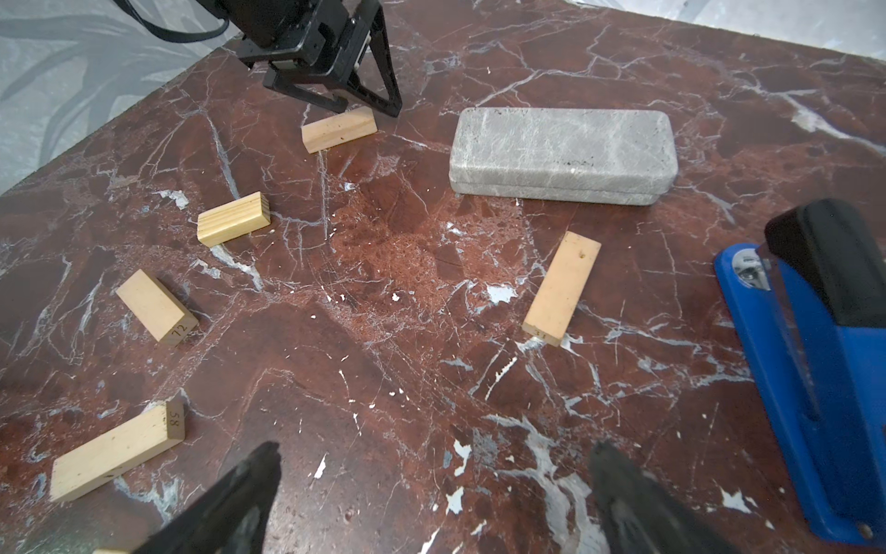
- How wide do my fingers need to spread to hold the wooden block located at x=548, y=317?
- approx. 2.5 centimeters
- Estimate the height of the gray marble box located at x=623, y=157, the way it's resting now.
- approx. 3.5 centimeters
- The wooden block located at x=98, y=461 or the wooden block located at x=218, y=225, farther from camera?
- the wooden block located at x=218, y=225
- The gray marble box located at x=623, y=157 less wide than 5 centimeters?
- no
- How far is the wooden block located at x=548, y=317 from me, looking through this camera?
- approx. 20.0 centimeters
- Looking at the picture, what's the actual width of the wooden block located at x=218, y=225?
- approx. 3.2 centimeters
